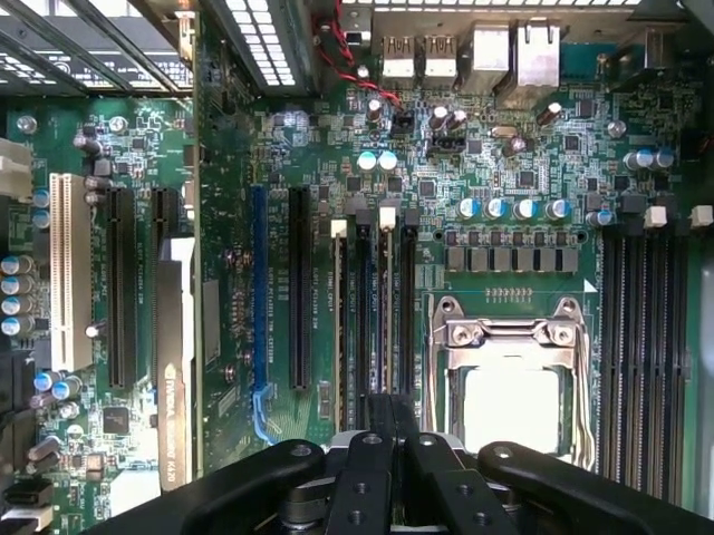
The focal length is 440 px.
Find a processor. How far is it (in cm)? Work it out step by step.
Location: (511, 408)
Opposite edges: (464, 409), (558, 409)
Size in the image = 558 - 464 = 94 px
True size ≈ 4.3 cm
Depth = focal length × true size / size in the image = 440 × 4.3 / 94 = 20.1 cm
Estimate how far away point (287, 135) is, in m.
0.20
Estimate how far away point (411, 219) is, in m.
0.18
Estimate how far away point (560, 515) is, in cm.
9.0
